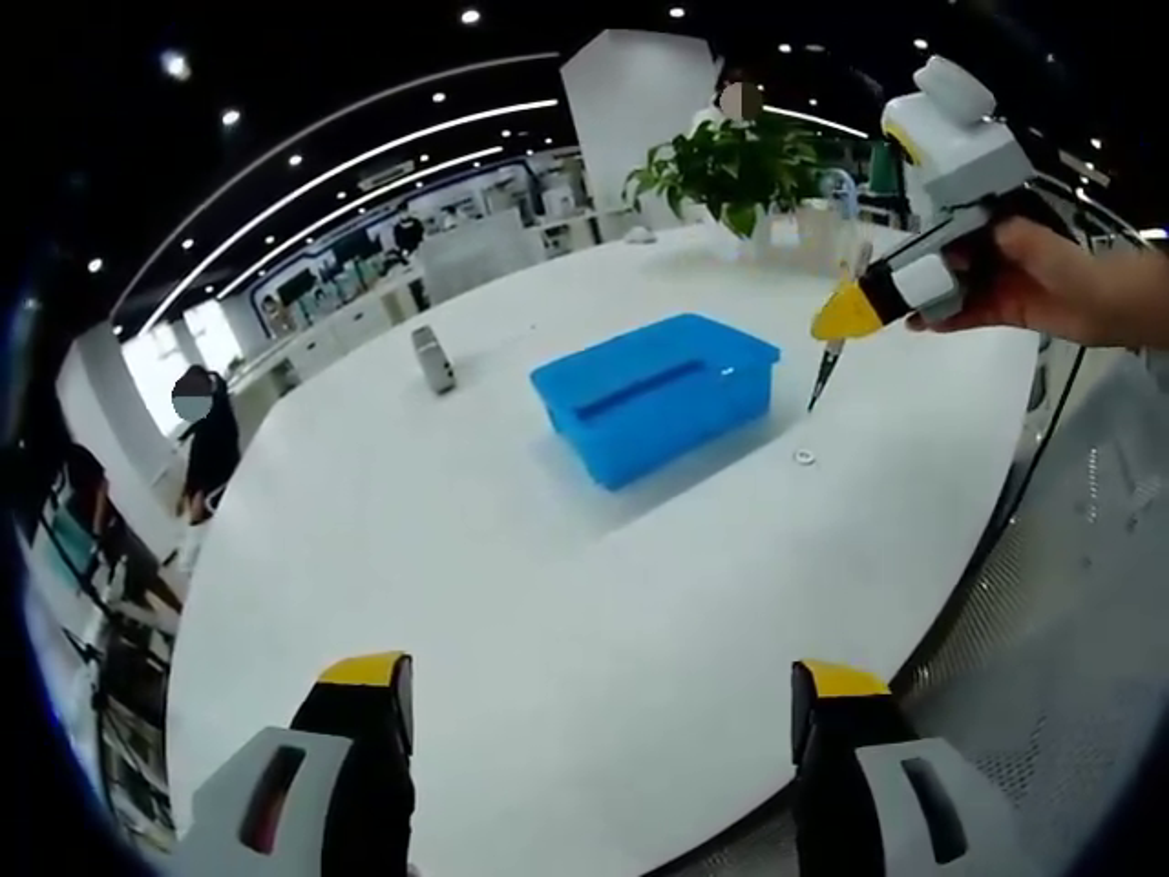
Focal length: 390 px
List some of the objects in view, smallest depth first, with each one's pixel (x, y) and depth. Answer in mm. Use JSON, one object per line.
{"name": "blue plastic box", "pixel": [629, 404], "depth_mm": 335}
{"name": "gray small box", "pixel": [437, 369], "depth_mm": 431}
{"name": "green potted plant", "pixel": [740, 172], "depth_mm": 487}

